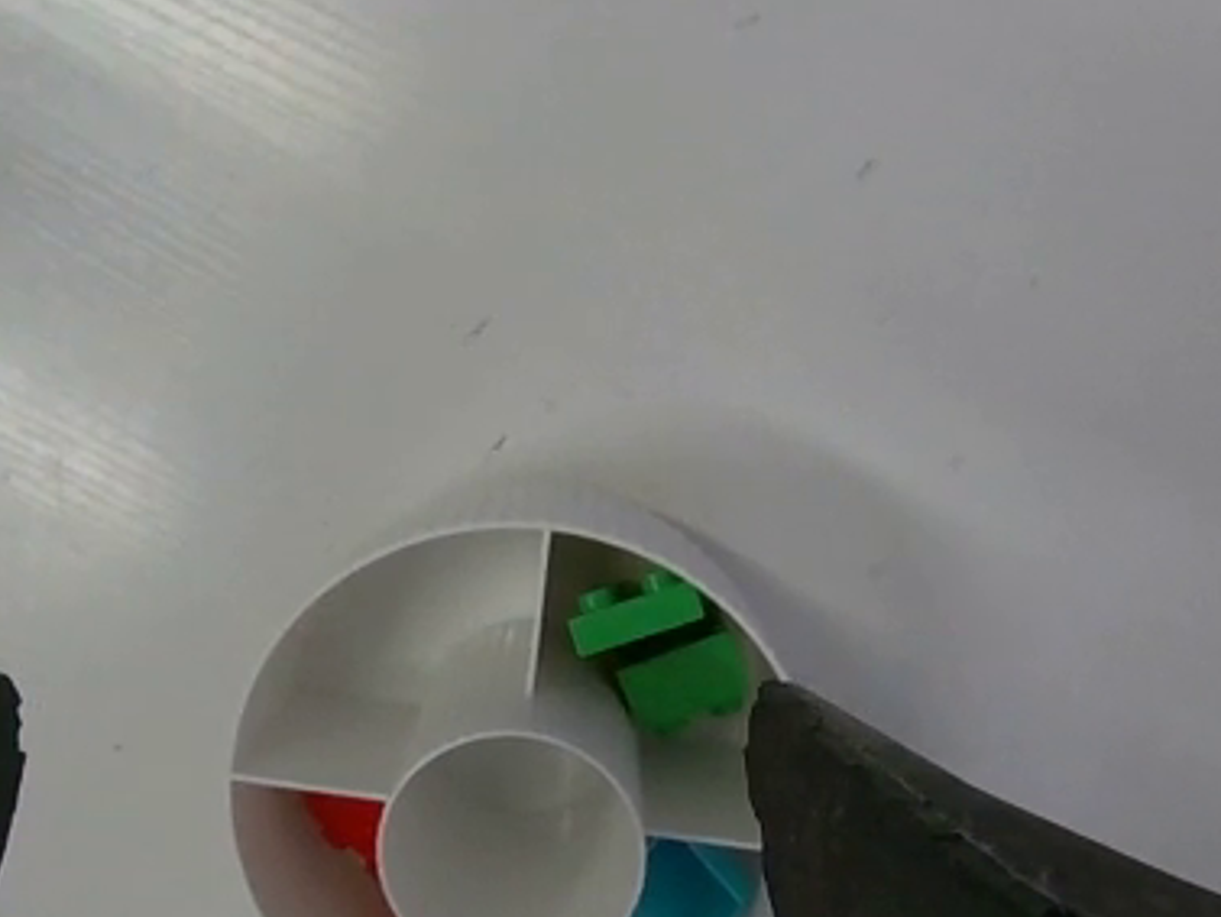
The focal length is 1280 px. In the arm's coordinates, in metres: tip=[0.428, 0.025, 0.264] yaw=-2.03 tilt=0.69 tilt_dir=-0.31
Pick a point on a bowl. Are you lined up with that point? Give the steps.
Bowl: pixel (374, 682)
Spot straight below the gripper: (512, 454)
Gap right in the image ≈ -0.039 m
Gap up in the image ≈ -0.067 m
Image right, in the arm's axes = (cos(yaw), sin(yaw)) = (cos(-2.03), sin(-2.03)) = (-0.443, -0.896)
Image up, in the arm's axes = (-sin(yaw), cos(yaw)) = (0.896, -0.443)
Move = gap right · image right + gap up · image up = -0.039 · (-0.443, -0.896) + (-0.067) · (0.896, -0.443) = (-0.043, 0.065) m
Goal = tip + move = (0.428, 0.025) + (-0.043, 0.065) = (0.385, 0.090) m
Distance to move = √((-0.043)² + 0.065²) = 0.078 m
Lined up (within 0.02 m)? 0.078 ≥ 0.02, so no
